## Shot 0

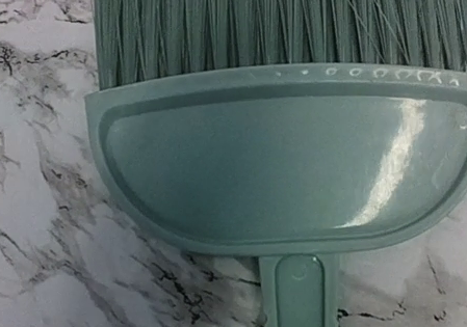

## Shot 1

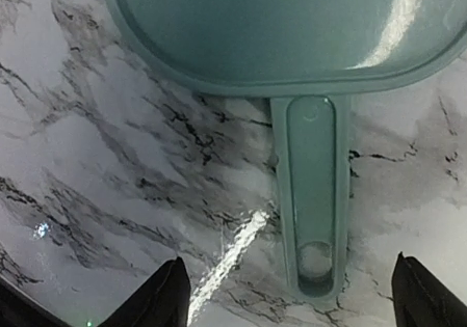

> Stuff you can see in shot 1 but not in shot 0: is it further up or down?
down
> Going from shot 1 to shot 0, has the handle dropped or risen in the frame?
dropped
